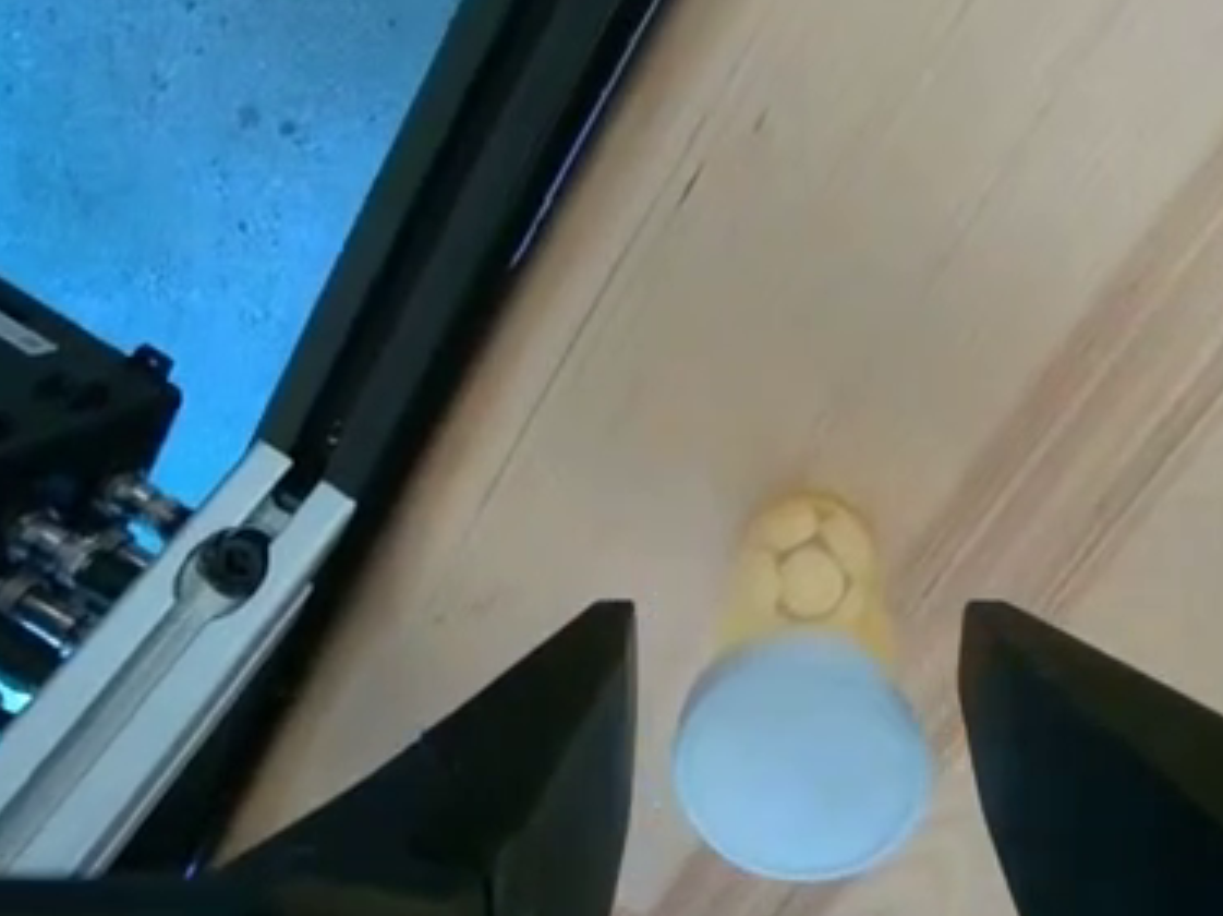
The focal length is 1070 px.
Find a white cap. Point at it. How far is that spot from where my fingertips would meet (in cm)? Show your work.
Where the fingertips would meet: pixel (810, 656), depth ≈ 10.9 cm
White cap: pixel (799, 750), depth ≈ 10.7 cm
Ahead = object depth - fingertip depth = 10.7 - 10.9 = -0.2 cm
Right of the fingertips ≈ -0.1 cm
Down from the fingertips ≈ 0.9 cm
Total distance = √(ahead² + right² + down²) = √((-0.2)² + (-0.1)² + 0.9²) = 0.9 cm
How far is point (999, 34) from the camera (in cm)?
14.3
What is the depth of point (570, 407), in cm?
16.6
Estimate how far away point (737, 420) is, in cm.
16.2
